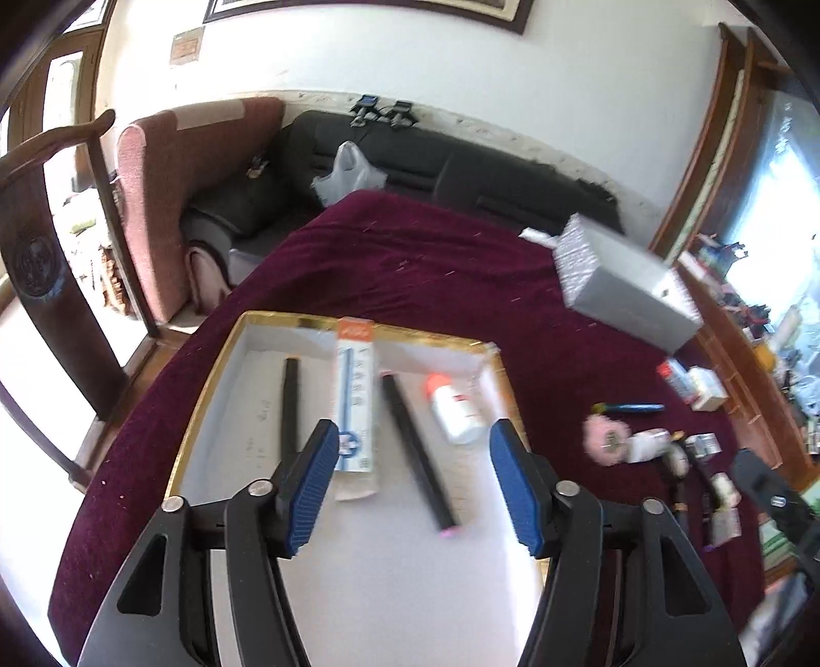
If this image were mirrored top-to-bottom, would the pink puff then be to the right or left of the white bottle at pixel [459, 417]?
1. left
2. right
2
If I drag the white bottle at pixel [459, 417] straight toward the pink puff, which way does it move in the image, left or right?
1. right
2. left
1
